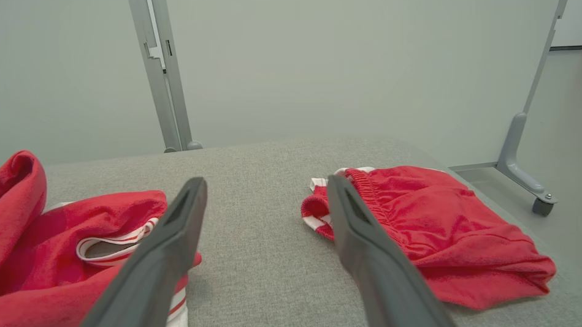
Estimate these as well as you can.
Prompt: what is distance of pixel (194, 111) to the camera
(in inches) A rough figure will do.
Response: Around 30in.

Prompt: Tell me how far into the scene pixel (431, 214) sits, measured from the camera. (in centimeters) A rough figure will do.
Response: Around 27cm.

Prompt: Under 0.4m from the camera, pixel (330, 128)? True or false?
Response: False.

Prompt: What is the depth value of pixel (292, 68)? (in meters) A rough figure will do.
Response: Around 0.76m.

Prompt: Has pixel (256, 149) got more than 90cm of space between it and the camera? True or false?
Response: False.

